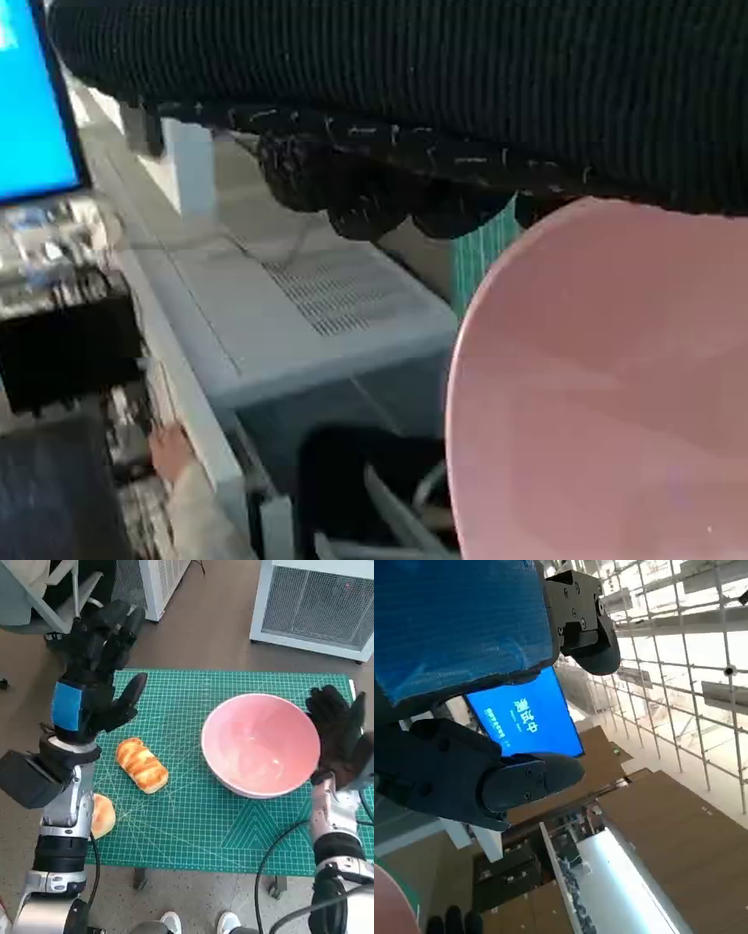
Looking at this photo, what's the depth of pixel (735, 547) in inches? A rough figure will do. 6
distance from camera to pixel (500, 397) in inches? A rough figure will do. 6
What's the z-distance of pixel (564, 390) from the camera in inches? A rough figure will do. 6
Tell me how far into the scene pixel (676, 132) sits, measured from the camera. Report lengths in inches. A rough figure will do. 2
How far away does pixel (544, 518) sit from the point where this was shot in inches? A rough figure will do. 7
